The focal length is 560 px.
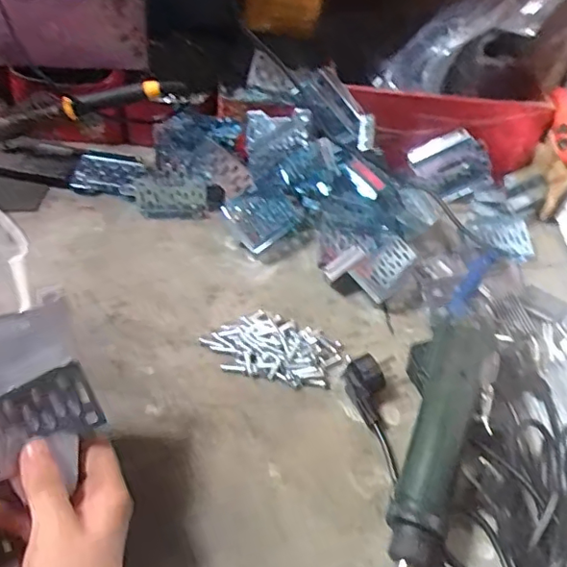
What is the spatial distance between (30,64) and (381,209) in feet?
1.411

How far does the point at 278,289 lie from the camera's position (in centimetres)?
56.6

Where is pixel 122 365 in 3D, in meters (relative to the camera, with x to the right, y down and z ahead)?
(-0.142, 0.072, 0.492)

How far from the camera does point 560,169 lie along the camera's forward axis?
0.657 metres

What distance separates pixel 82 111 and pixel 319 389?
0.382m

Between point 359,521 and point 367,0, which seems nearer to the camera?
point 359,521

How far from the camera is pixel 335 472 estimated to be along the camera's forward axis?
44.0cm

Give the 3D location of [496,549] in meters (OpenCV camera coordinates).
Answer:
(0.153, 0.191, 0.401)

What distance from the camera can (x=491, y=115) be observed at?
0.644 metres

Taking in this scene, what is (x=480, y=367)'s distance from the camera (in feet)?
1.464

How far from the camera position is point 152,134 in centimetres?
65.0

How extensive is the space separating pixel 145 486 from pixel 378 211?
0.362 meters

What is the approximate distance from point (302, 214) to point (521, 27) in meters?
0.299

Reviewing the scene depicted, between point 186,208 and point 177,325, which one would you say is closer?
point 177,325

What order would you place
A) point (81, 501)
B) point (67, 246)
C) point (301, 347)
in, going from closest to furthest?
point (81, 501) < point (301, 347) < point (67, 246)

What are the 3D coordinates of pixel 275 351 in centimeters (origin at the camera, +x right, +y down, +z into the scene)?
(-0.7, 6.1, 50.0)

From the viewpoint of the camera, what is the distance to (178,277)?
21.95 inches

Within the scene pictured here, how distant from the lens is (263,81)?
2.103 feet

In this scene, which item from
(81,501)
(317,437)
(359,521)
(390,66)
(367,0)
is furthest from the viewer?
(367,0)

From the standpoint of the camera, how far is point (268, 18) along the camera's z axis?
0.721m

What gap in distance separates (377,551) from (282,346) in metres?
0.184

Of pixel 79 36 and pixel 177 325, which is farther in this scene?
pixel 79 36

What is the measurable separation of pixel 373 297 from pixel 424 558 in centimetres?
25.3
